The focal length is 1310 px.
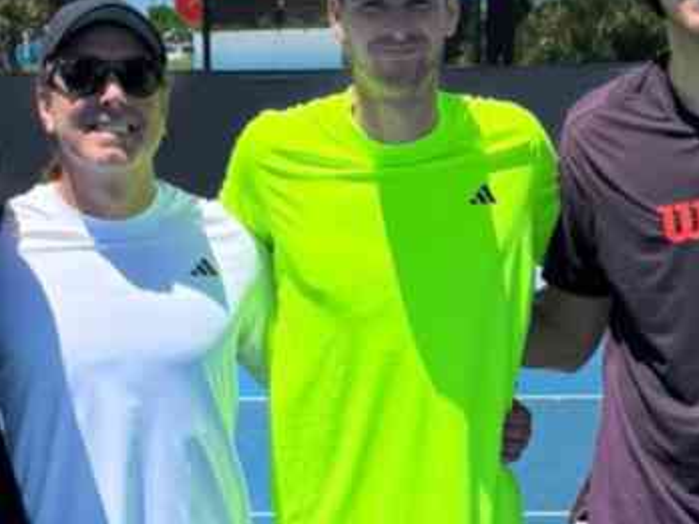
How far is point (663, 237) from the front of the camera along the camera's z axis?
2567 millimetres

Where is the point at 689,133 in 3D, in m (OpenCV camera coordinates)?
(0.68, -0.26, 2.59)

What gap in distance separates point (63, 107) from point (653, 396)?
1.29 metres

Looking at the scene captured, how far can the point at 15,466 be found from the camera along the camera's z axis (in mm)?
2494

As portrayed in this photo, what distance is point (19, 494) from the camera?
2.49 metres

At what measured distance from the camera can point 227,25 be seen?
13.0 m

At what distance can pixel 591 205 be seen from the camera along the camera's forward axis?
2.70 meters

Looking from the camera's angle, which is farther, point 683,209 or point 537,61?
point 537,61

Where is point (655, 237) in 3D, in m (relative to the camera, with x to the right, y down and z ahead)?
(0.61, -0.05, 2.58)

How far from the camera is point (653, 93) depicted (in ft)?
8.83

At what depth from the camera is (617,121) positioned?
8.85 feet

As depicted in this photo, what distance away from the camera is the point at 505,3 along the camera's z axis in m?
12.4

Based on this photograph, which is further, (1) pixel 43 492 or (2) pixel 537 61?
(2) pixel 537 61

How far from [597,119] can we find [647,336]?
0.48 meters

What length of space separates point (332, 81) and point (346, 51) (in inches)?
350

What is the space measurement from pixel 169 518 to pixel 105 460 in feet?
0.54

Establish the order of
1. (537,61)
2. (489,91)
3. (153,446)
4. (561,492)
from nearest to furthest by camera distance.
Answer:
(153,446) → (561,492) → (489,91) → (537,61)

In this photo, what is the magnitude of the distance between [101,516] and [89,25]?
935mm

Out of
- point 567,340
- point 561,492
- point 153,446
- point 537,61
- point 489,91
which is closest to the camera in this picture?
point 153,446

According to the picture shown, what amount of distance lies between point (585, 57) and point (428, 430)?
12550mm

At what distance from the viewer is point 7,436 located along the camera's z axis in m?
2.51

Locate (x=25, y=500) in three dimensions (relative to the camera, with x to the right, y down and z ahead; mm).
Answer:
(-604, 445, 2485)

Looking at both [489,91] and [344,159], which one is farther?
[489,91]
